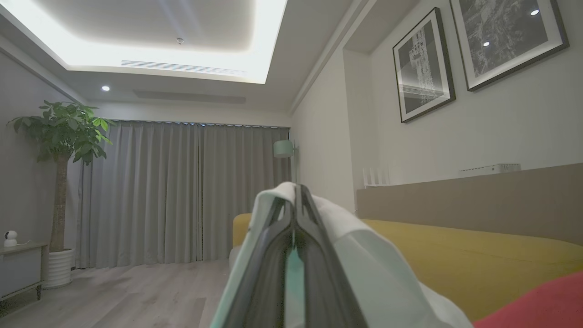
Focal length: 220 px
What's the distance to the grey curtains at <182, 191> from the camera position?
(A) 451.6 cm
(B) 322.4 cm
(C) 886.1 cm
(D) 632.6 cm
(B)
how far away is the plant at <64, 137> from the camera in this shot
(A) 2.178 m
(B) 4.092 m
(A)
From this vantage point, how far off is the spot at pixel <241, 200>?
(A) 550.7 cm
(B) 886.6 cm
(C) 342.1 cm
(C)
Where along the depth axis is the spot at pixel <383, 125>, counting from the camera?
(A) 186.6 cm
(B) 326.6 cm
(A)
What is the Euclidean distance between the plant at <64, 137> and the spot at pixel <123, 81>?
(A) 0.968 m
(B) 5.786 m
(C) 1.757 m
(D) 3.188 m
(A)
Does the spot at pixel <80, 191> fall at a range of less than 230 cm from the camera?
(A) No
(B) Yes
(A)
